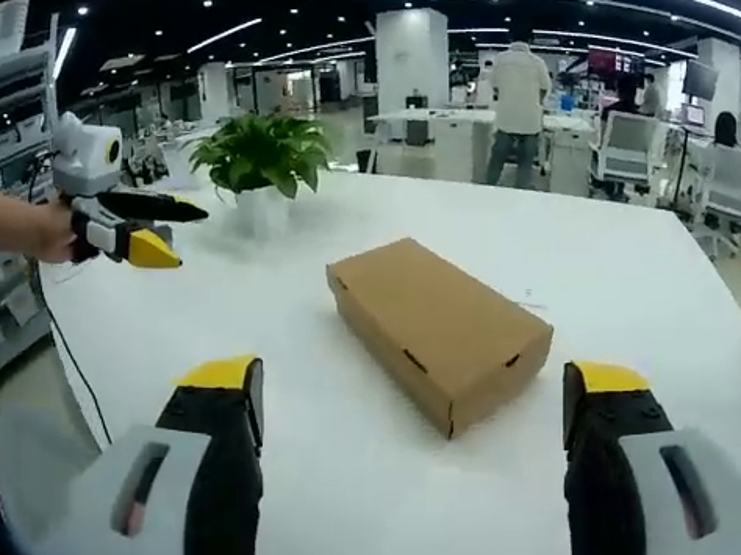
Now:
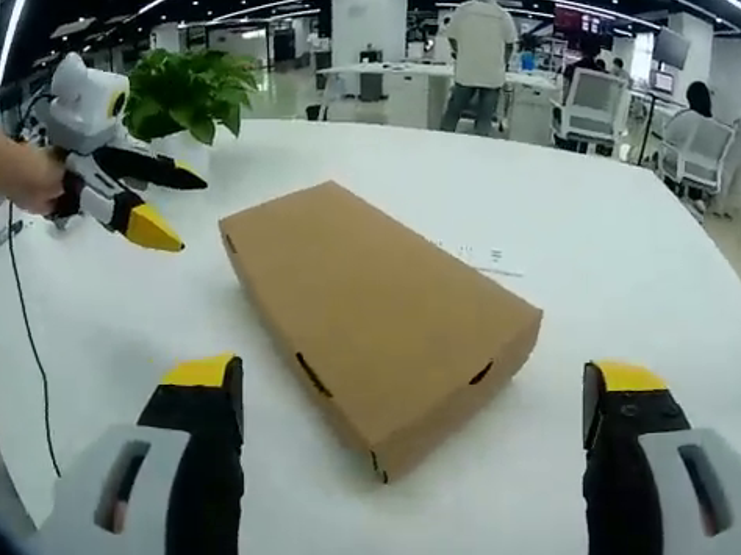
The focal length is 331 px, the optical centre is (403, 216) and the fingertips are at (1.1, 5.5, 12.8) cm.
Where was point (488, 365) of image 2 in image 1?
[516, 356]
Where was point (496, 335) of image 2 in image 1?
[519, 338]
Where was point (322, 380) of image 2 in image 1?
[421, 362]
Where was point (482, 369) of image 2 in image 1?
[512, 358]
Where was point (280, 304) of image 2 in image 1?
[388, 320]
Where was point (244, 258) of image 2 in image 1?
[354, 293]
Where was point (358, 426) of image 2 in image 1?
[440, 384]
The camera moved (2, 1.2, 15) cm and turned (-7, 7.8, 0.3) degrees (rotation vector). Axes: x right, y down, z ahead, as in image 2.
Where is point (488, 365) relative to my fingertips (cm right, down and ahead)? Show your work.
Same point in image 1: (516, 356)
Lens distortion: too large to triangulate
Depth by eye ≈ 18.5 cm
Right of the camera ≈ 5.3 cm
Down from the camera ≈ 9.2 cm
From the fingertips = (right, down, depth) − fingertips = (5.3, 9.2, 18.5) − (1.1, 5.5, 12.8) = (4.2, 3.7, 5.7) cm
Is that point where the fingertips would close? no
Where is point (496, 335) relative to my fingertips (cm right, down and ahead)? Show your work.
Same point in image 1: (519, 338)
Lens distortion: too large to triangulate
Depth by eye ≈ 20.2 cm
Right of the camera ≈ 6.1 cm
Down from the camera ≈ 7.9 cm
From the fingertips = (right, down, depth) − fingertips = (6.1, 7.9, 20.2) − (1.1, 5.5, 12.8) = (5.0, 2.4, 7.4) cm
Is that point where the fingertips would close? no
